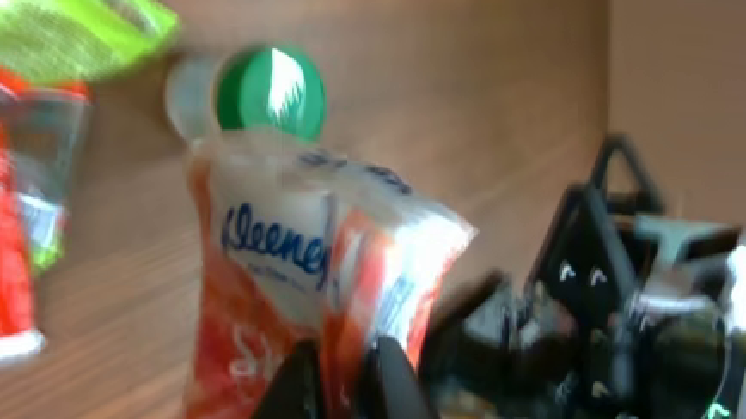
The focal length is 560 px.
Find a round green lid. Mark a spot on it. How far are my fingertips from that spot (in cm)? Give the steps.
Where the fingertips would meet: pixel (343, 367), depth ≈ 9.5 cm
Round green lid: pixel (272, 85), depth ≈ 30.6 cm
Forward = object depth − fingertip depth = 30.6 − 9.5 = 21.1 cm
Right of the fingertips ≈ -4.1 cm
Down from the fingertips ≈ -8.0 cm
Straight-line distance = √(forward² + right² + down²) = √(21.1² + (-4.1)² + (-8.0)²) = 22.9 cm
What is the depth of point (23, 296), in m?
0.273
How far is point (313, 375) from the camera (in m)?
0.078
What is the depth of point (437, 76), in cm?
55.6
